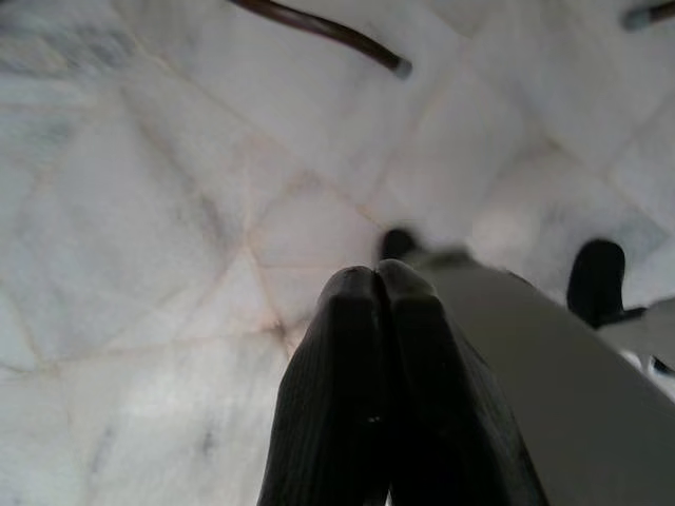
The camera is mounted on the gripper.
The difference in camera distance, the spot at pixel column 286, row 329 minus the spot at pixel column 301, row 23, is 145 mm.
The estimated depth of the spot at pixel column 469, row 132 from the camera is 599 mm.
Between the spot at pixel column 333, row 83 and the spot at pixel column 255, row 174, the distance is 169 mm.
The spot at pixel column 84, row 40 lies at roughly 608 mm from the camera.
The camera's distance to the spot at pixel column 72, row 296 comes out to 634 mm.
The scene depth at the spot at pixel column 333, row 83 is 598 mm.
